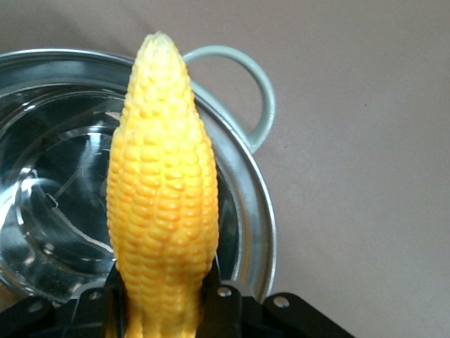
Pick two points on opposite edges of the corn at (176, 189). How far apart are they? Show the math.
Real size ~ 4.3 cm
Edges: (107, 189), (216, 189)
Size in pixels = 216 - 107 = 109 px
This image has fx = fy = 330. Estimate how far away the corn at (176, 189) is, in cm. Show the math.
Distance from the camera = focal length * real size / size in pixels = 330 * 4.3 / 109 = 13.0 cm
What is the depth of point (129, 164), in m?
0.122
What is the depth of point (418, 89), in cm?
32.6
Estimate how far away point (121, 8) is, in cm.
28.8
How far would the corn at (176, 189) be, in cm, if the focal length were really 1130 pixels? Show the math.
Distance from the camera = focal length * real size / size in pixels = 1130 * 4.3 / 109 = 44.6 cm
